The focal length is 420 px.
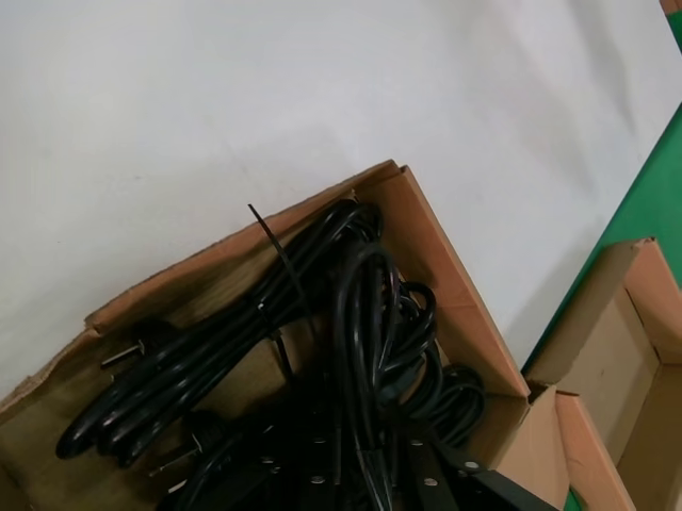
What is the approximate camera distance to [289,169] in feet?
0.892

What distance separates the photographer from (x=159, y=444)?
0.210 meters

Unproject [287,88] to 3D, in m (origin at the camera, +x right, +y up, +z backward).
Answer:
(-0.038, 0.114, -0.280)

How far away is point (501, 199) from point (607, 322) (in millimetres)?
210

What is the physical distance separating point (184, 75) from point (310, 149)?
3.46 inches

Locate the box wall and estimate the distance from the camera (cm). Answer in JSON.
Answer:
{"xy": [449, 287], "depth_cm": 27.3}

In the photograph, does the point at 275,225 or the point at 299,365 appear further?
the point at 299,365

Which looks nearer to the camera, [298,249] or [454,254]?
[298,249]

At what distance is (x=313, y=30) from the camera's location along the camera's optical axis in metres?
0.298

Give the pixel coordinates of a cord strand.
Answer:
(369, 478)

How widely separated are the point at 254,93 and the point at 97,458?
22.1 cm

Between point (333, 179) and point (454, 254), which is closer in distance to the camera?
point (454, 254)

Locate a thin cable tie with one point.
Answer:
[273, 241]

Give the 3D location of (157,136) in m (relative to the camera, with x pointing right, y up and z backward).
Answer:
(-0.103, 0.067, -0.230)

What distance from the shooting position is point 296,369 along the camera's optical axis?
0.253 m

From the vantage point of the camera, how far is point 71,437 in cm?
17.4

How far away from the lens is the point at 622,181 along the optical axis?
532 millimetres

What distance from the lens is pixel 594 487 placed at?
357mm

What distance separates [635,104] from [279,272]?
61.6cm

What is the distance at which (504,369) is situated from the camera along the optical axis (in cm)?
27.9
